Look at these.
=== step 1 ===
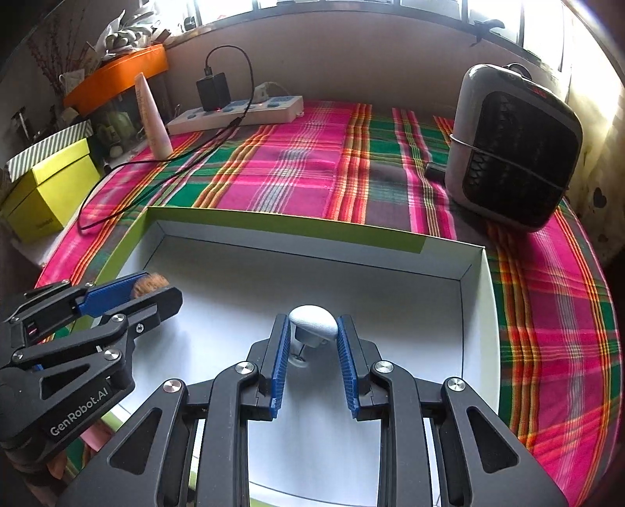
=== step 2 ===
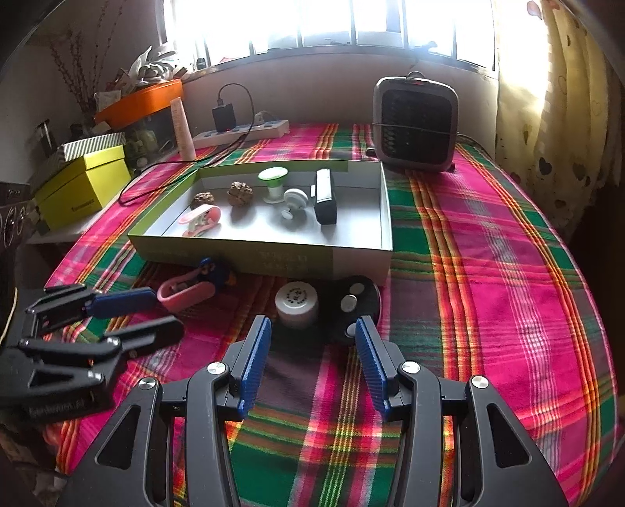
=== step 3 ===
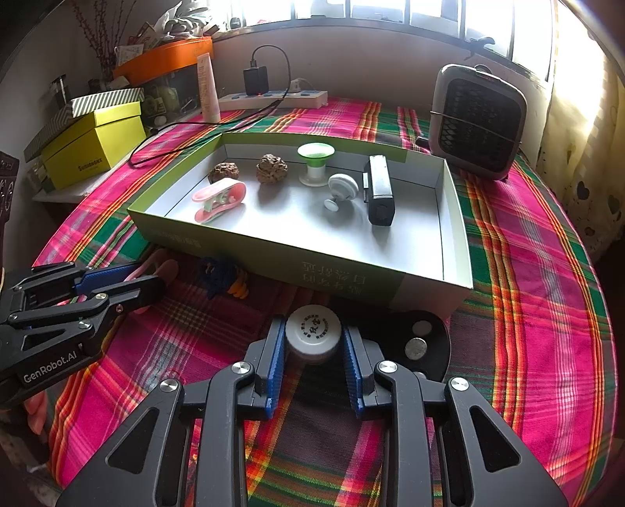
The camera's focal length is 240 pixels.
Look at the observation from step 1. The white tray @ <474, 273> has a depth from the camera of 11.5 cm.
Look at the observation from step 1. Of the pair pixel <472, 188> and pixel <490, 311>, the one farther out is pixel <472, 188>.
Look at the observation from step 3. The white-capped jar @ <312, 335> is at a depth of 10.6 cm.
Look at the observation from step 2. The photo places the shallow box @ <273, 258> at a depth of 16.4 cm.
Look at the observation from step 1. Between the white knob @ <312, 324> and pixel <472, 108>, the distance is 17.7 cm.
